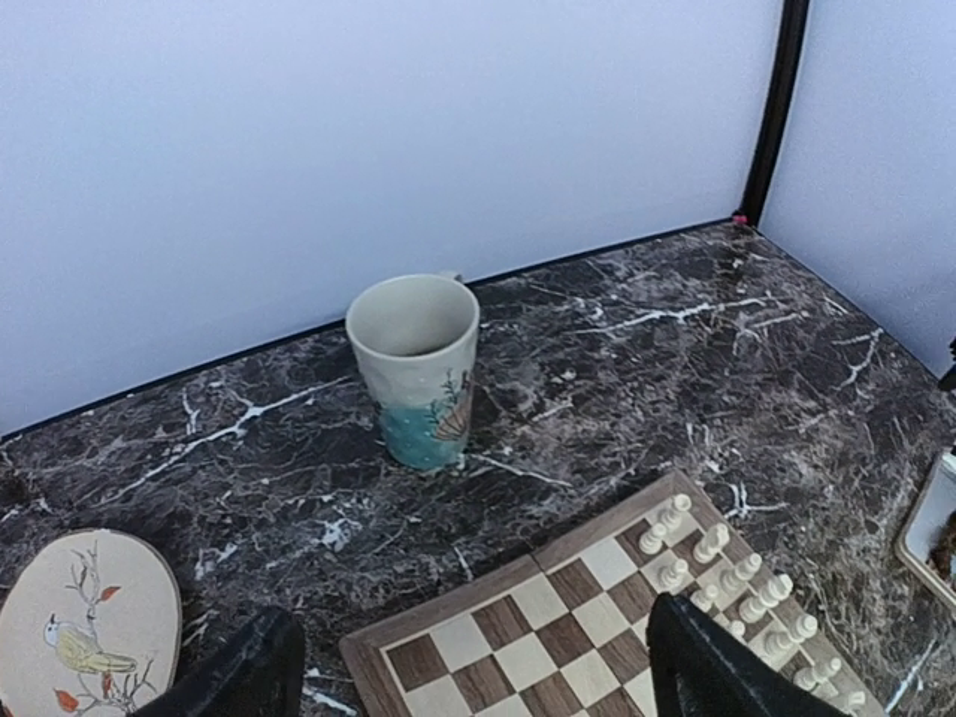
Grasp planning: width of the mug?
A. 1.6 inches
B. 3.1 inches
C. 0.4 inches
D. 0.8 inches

B

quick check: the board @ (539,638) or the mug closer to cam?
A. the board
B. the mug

A

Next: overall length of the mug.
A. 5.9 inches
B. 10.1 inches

A

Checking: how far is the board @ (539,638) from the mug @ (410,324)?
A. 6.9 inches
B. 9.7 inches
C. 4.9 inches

B

